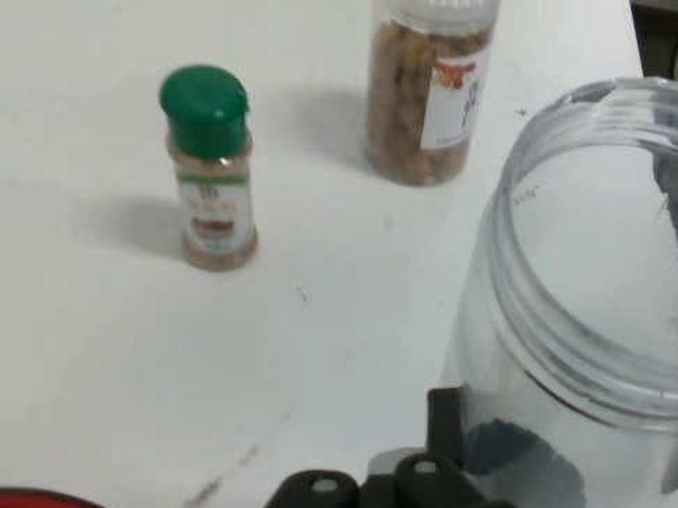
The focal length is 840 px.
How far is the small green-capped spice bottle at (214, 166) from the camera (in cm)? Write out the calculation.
Actual size ≈ 3.2 cm
Endpoints: (175, 173), (247, 161)
Size in the image = √((247 − 175)² + (173 − 161)²) = 73 px
Depth = focal length × actual size / size in the image = 840 × 3.2 / 73 = 36.8 cm
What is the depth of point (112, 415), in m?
0.38
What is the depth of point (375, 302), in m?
0.44
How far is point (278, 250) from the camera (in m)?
0.45
